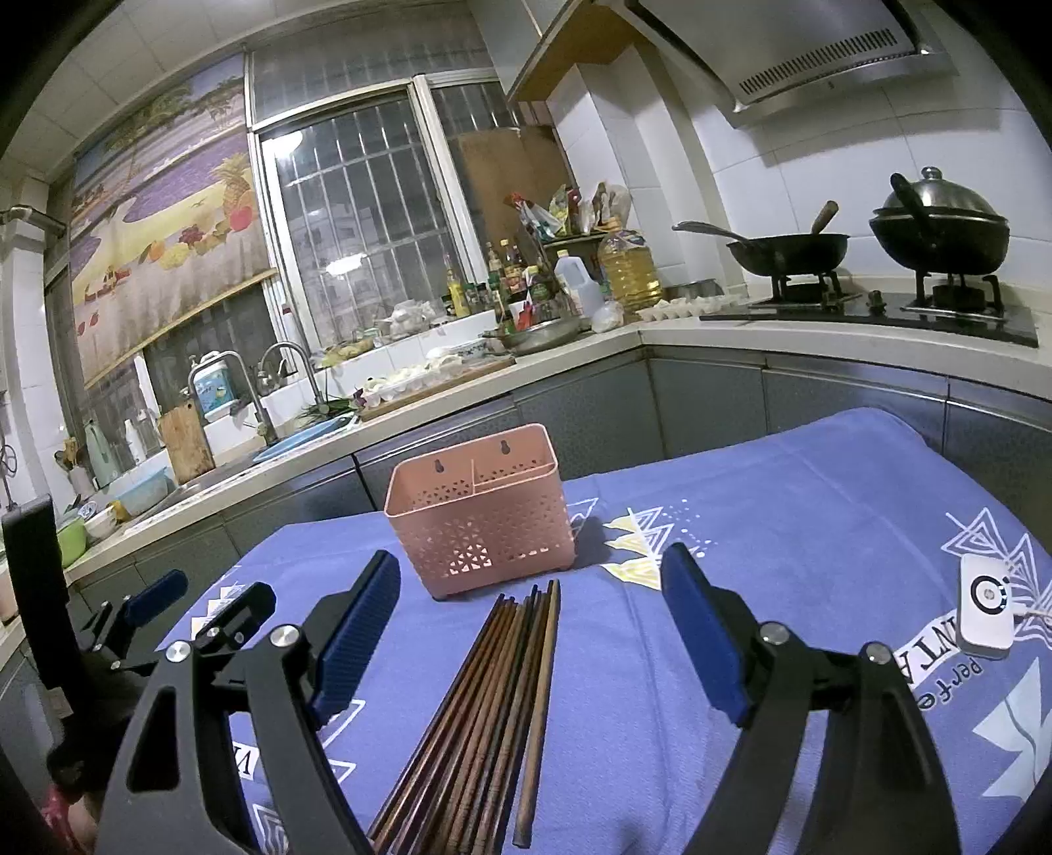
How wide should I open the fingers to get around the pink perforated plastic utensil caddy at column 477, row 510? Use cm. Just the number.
15.7

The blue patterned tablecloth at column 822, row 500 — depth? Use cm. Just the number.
33.2

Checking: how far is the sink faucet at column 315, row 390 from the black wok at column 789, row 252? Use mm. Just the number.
1293

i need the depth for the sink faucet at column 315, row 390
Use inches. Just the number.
43.6

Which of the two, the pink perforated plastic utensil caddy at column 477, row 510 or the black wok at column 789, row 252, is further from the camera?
black wok

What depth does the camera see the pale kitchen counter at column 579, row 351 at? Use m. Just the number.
0.932

